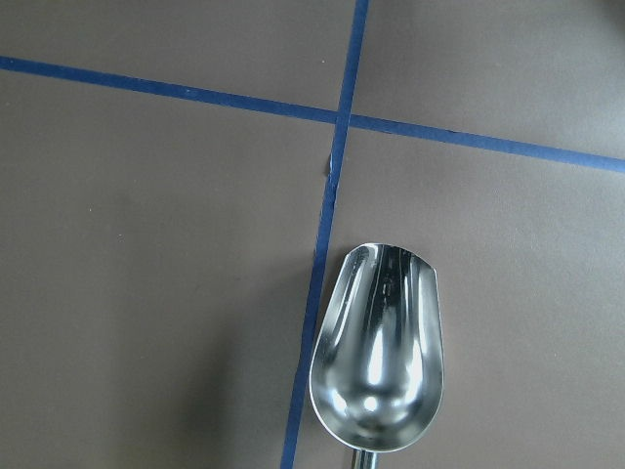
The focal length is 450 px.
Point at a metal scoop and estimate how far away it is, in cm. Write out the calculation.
Pixel: (379, 348)
Edges: (312, 356), (442, 356)
Apparent size = 442 - 312 = 130 px
Actual size ~ 10.1 cm
Depth = focal length * actual size / apparent size = 450 * 10.1 / 130 = 35.0 cm
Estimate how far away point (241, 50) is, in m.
0.353
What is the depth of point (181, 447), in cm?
36.0
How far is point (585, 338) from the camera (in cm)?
36.9
